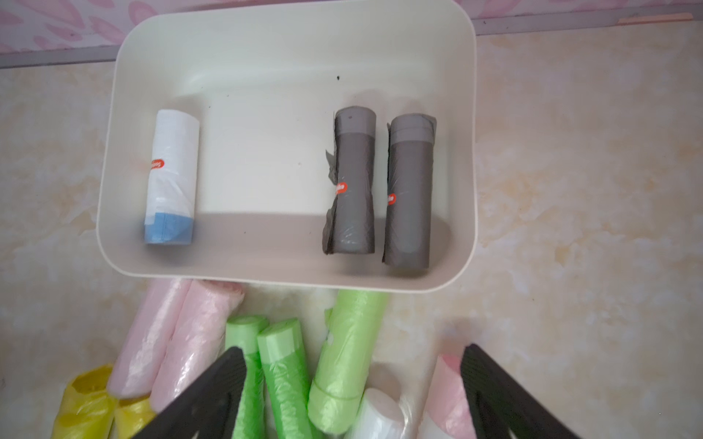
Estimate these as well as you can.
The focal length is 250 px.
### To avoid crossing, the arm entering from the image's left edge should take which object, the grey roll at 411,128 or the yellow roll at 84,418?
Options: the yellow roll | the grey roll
the yellow roll

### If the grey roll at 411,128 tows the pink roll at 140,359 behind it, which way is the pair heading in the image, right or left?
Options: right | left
right

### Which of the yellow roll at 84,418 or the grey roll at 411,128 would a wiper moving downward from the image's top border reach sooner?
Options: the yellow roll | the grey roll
the grey roll

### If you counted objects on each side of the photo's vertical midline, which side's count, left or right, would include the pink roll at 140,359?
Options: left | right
left

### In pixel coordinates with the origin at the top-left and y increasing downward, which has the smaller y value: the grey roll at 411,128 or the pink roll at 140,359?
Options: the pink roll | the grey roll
the grey roll

